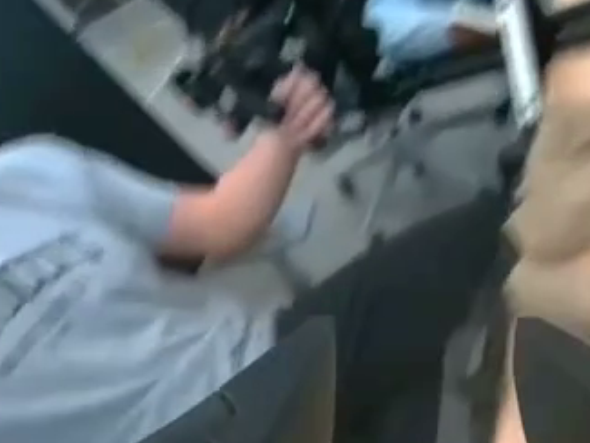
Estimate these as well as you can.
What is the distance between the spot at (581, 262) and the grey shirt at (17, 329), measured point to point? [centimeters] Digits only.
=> 68.5
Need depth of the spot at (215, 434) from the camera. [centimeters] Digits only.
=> 6.3
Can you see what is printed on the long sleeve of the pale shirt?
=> No, its sleeve is short
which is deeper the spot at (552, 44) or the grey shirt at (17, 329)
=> grey shirt at (17, 329)
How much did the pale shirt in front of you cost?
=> Can't tell from the photo
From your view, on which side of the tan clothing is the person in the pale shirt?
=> Left
